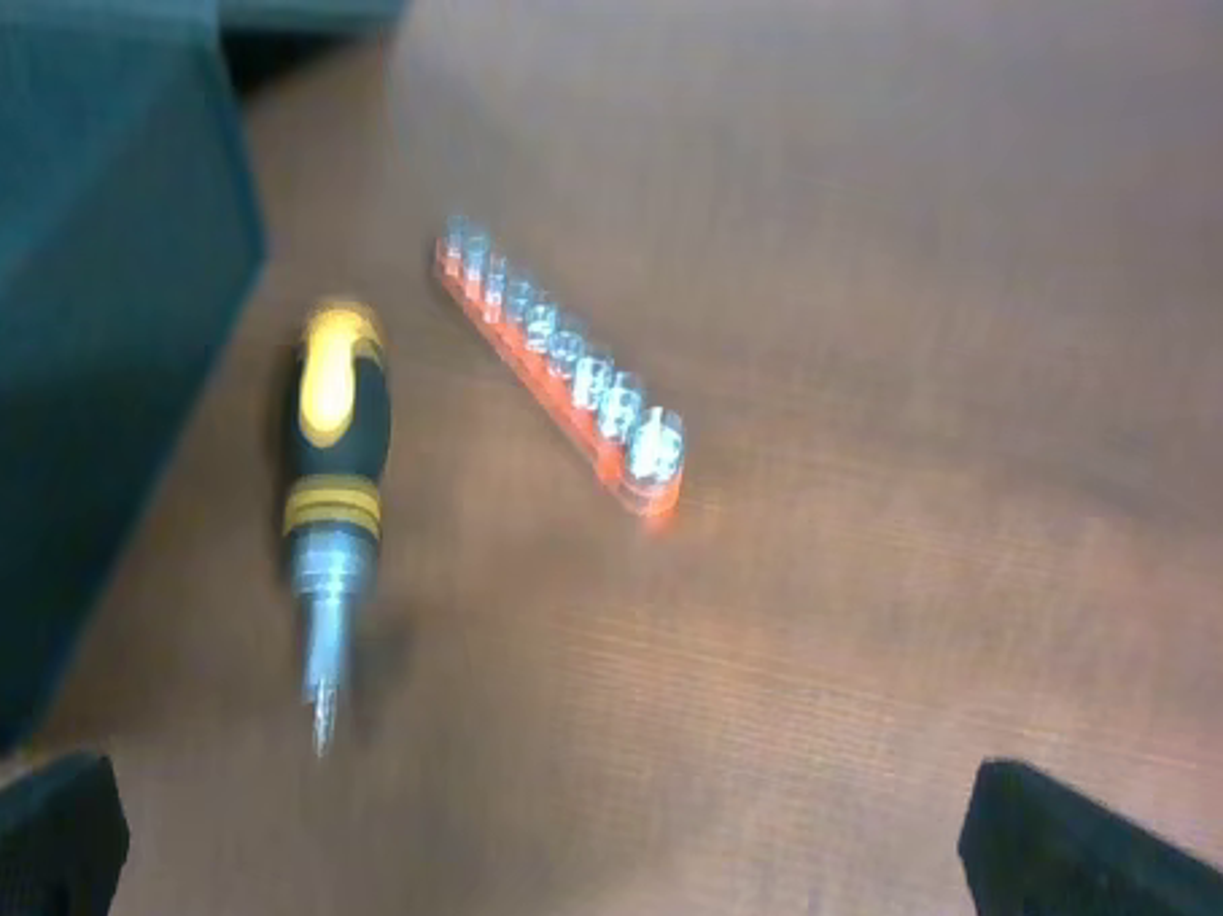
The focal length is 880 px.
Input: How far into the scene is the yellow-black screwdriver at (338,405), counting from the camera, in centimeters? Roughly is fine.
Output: 23 centimeters
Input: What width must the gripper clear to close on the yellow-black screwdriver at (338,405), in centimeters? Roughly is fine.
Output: 2 centimeters
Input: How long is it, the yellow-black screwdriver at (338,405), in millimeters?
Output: 115 millimeters
